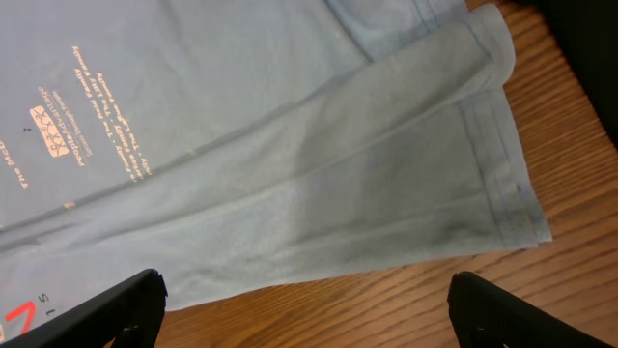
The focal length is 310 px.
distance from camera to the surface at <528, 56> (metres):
0.165
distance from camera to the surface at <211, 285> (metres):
0.261
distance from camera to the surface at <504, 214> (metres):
0.191
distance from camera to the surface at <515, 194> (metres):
0.186
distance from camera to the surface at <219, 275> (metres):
0.256
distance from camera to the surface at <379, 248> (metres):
0.217
